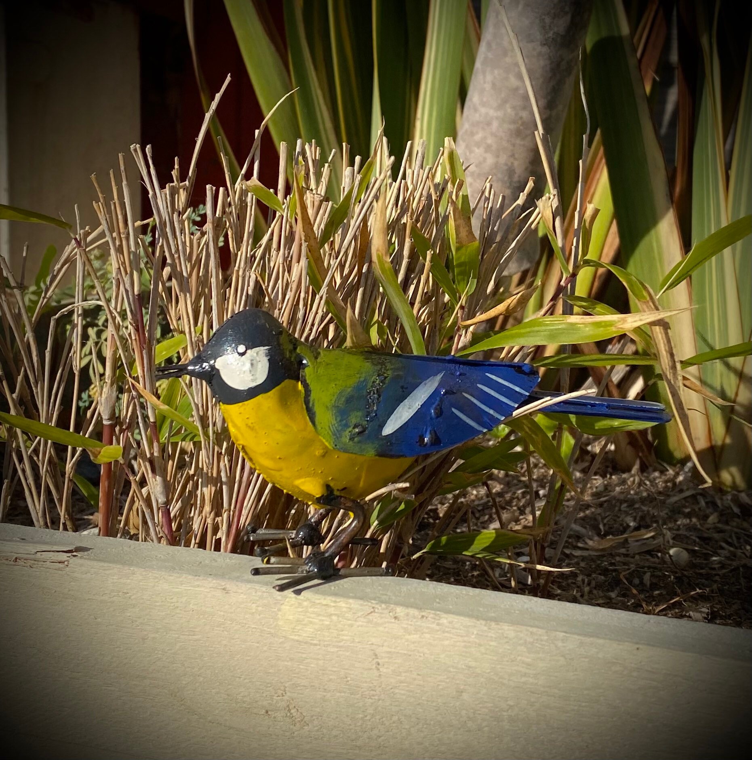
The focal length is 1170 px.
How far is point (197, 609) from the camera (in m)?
0.46
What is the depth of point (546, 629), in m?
0.42
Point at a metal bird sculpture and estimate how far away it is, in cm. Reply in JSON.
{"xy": [355, 415], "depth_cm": 42.6}
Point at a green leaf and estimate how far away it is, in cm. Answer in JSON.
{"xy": [722, 270], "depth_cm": 73.1}
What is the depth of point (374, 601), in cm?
43.9
